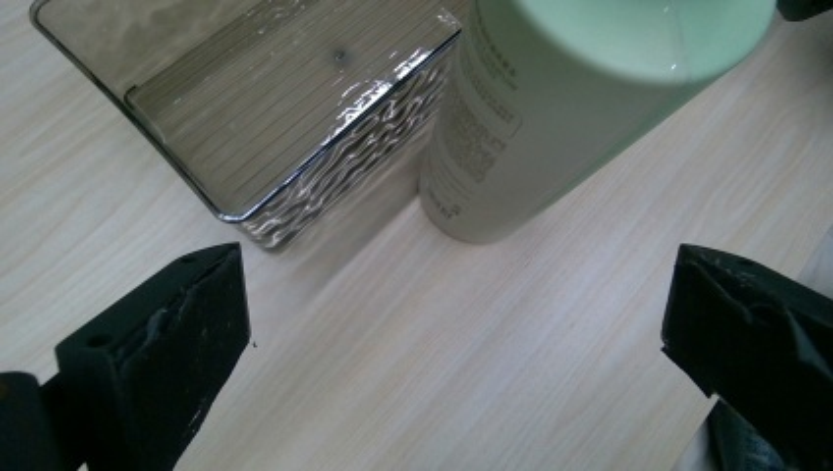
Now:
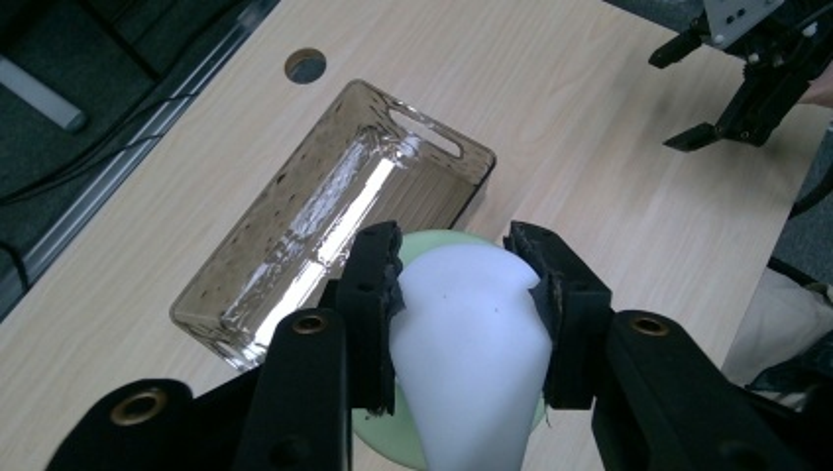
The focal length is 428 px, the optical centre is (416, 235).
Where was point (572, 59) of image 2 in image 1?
out of view
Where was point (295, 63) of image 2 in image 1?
out of view
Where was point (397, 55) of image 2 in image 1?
out of view
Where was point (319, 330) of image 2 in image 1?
on the gripper
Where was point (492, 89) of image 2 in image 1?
out of view
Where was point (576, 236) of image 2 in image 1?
hidden
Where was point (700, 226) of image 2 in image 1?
[783, 132]
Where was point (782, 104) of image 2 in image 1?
moved
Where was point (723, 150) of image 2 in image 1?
[825, 54]
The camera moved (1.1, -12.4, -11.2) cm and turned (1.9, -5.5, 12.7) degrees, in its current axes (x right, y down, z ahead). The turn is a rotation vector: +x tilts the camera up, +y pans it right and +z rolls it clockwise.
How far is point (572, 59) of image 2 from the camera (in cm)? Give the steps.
Match in image 1: out of view, so can't triangulate
Depth by eye ≈ 47.7 cm
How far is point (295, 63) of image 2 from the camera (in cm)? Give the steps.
Match in image 1: out of view, so can't triangulate
Depth by eye ≈ 51.2 cm
